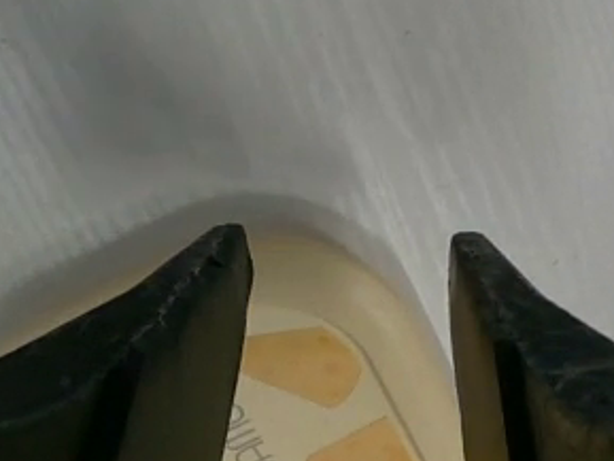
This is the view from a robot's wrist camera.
[INFO] closest between point (326, 404) and point (185, 408): point (185, 408)
[INFO] camera-to-point (100, 183) distance (inches): 6.5
[INFO] point (100, 183) ↔ point (222, 62) distance (inches): 1.3
[INFO] Euclidean point (576, 62)–point (326, 404) (inches): 3.5
[INFO] farther target (point (578, 332), point (398, 249)): point (398, 249)
